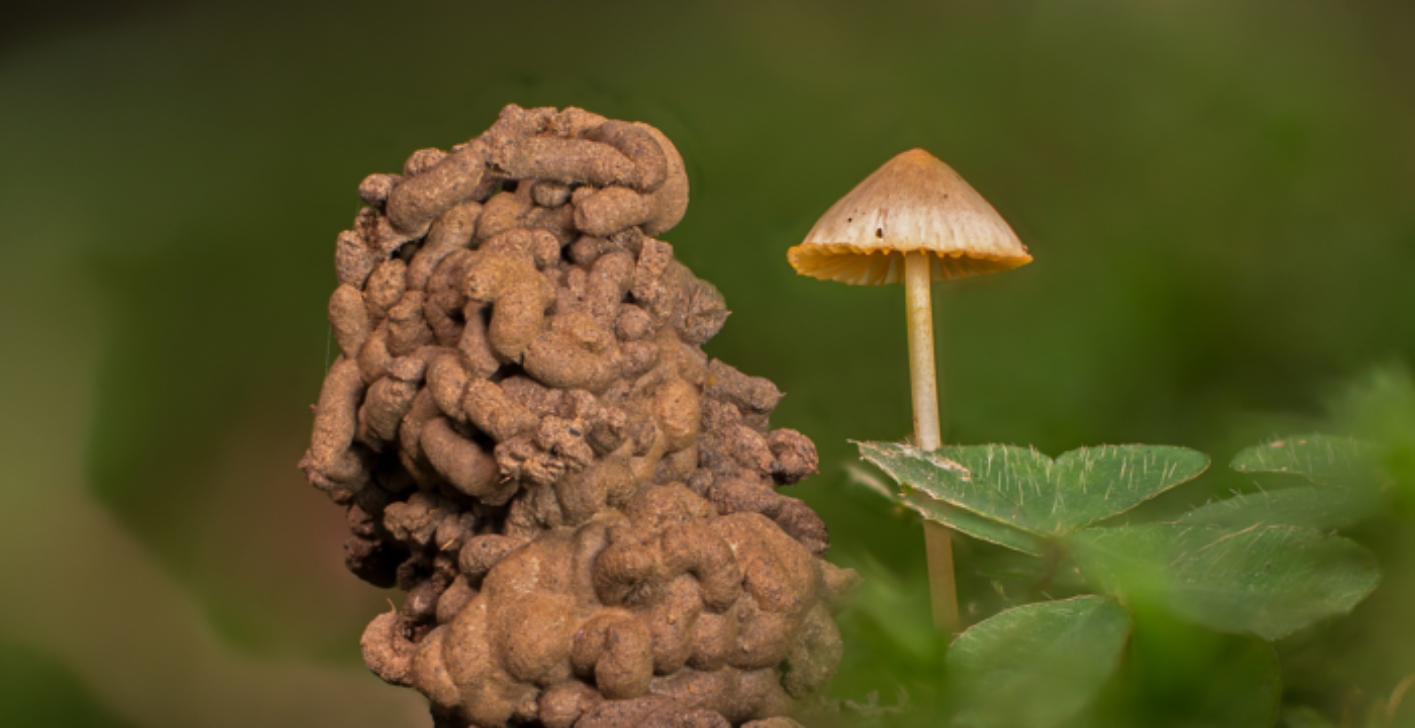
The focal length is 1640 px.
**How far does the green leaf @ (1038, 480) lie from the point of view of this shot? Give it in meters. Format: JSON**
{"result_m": 0.102}

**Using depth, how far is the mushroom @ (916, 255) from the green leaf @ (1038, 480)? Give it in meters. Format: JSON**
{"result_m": 0.036}

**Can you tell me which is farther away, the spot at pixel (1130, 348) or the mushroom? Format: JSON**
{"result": "spot at pixel (1130, 348)"}

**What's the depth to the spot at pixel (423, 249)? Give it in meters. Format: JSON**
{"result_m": 0.130}

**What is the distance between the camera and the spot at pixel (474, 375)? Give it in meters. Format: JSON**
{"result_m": 0.119}

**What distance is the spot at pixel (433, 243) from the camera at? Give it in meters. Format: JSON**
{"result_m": 0.129}

